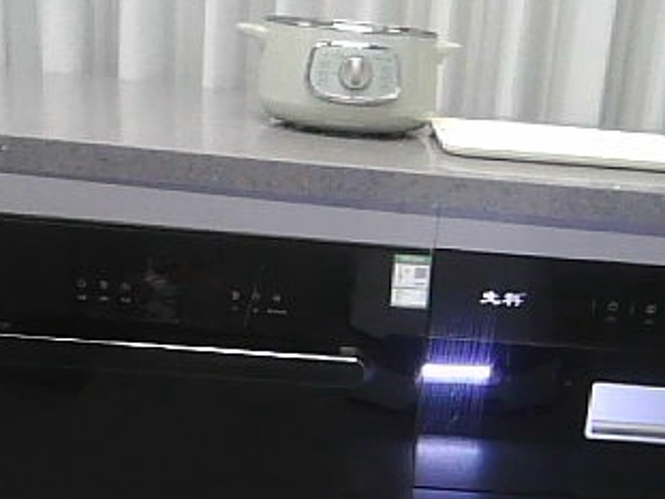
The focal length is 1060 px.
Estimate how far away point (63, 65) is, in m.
1.76
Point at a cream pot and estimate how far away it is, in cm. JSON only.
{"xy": [343, 76], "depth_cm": 132.0}
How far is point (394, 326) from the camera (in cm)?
125.6
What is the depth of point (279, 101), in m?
1.37
